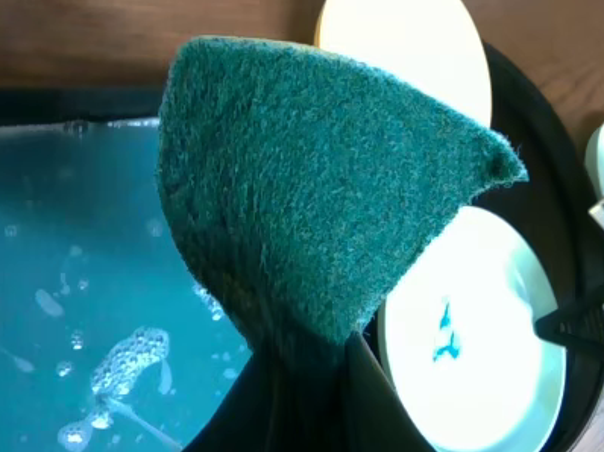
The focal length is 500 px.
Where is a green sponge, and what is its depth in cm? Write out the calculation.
Location: (324, 169)
Endpoints: (187, 264), (393, 76)
Apparent size = √((393 - 187)² + (264 - 76)²) = 279 px
Actual size ≈ 5.3 cm
Distance = focal length × actual size / apparent size = 500 × 5.3 / 279 = 9.5 cm
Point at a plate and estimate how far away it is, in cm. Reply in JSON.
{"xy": [393, 21], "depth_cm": 39.9}
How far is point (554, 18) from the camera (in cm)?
58.6
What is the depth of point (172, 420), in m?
0.249
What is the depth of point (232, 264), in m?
0.091
